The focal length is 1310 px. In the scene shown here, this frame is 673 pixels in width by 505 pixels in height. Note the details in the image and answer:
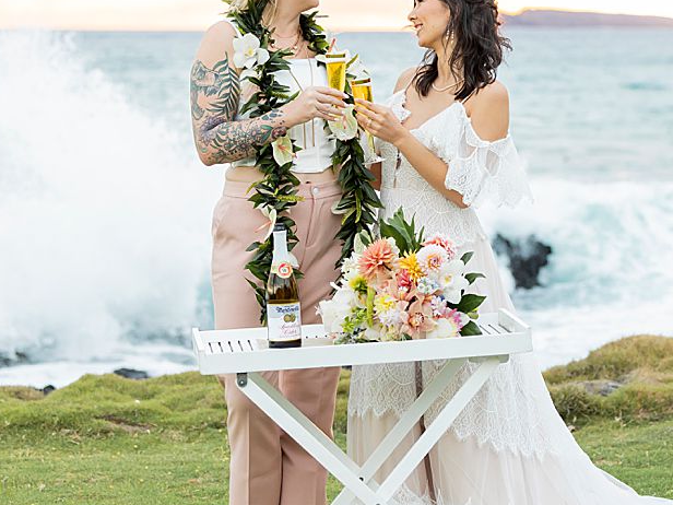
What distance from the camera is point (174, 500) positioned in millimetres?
7030

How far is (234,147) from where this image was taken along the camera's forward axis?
520 centimetres

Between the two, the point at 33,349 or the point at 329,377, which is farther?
the point at 33,349

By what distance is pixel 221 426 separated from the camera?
9383mm

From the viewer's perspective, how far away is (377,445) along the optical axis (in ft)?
17.8

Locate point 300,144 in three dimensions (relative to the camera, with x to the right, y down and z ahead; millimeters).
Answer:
(-144, -439, 5344)

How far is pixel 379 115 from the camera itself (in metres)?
5.04

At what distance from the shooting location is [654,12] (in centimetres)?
5390

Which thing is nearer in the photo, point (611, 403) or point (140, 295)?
point (611, 403)

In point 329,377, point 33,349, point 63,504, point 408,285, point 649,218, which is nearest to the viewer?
point 408,285

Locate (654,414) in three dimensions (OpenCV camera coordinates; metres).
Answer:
(2.15, 1.10, 8.83)

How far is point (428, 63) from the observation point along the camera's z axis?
5467 mm

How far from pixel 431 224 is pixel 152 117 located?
31.7 m

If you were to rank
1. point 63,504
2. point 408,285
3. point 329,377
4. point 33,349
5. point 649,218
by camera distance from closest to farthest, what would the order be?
1. point 408,285
2. point 329,377
3. point 63,504
4. point 33,349
5. point 649,218

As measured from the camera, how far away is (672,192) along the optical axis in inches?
1059

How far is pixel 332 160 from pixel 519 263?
1654cm

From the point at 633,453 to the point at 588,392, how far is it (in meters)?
1.41

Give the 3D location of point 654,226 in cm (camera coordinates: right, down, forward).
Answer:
(594, -47, 2417)

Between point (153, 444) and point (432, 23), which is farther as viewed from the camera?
point (153, 444)

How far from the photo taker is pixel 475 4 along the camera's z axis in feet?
17.2

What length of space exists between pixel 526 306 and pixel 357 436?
14.7 metres

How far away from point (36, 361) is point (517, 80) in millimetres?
30101

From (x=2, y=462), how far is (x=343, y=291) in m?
4.03
